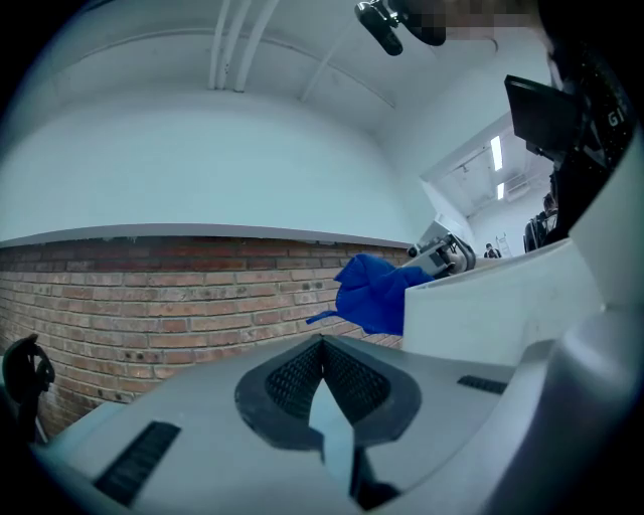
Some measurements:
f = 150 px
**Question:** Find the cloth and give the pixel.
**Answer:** x=372, y=293

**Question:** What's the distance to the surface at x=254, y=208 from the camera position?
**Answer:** 58.2 cm.

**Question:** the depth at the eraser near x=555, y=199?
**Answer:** I don't see an eraser.

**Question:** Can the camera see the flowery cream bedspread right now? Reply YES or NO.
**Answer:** NO.

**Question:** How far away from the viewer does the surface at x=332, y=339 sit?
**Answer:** 10.0 cm.

